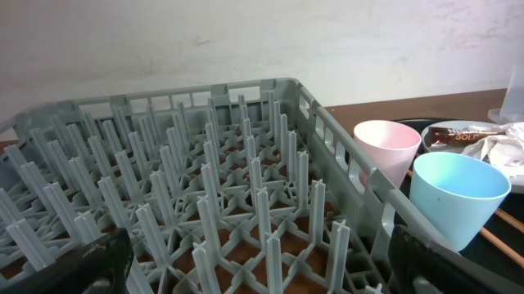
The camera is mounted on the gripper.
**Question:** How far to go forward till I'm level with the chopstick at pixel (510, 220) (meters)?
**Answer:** ~0.17 meters.

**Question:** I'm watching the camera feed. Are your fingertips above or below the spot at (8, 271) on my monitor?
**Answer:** Above.

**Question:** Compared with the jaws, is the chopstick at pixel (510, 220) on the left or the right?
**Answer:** Right.

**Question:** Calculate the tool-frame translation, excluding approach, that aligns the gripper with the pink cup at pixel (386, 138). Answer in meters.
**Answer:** Right 0.17 meters, then down 0.07 meters.

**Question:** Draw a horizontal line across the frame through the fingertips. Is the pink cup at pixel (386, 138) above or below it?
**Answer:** Above.

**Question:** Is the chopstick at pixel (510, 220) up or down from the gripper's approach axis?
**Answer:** Down.

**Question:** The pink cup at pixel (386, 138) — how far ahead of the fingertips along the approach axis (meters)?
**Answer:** ~0.25 meters.

